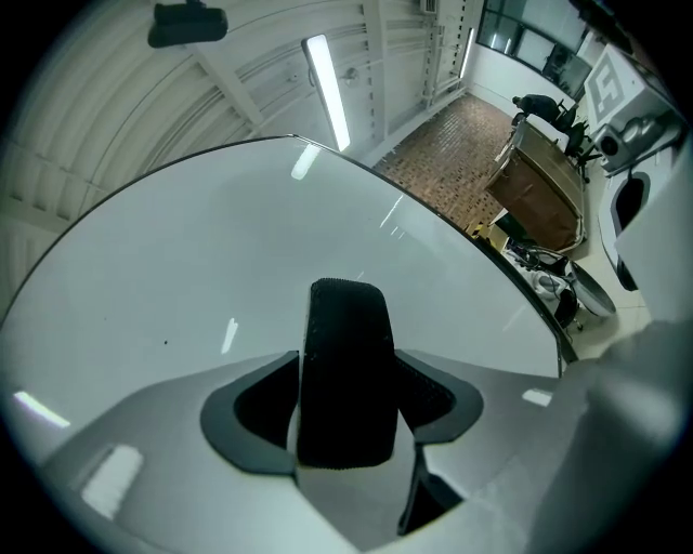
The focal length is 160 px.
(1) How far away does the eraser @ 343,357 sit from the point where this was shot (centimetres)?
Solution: I'd estimate 9.9 cm.
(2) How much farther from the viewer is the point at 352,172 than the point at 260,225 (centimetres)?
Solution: About 14.7 cm further away.
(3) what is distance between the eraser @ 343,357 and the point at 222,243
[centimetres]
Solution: Looks like 15.2 cm.
